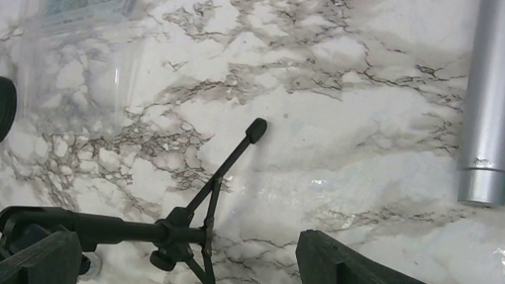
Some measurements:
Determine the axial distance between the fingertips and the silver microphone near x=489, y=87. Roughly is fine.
about 0.11 m
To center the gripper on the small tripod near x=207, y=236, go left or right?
right
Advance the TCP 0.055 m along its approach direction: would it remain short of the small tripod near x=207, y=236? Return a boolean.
true
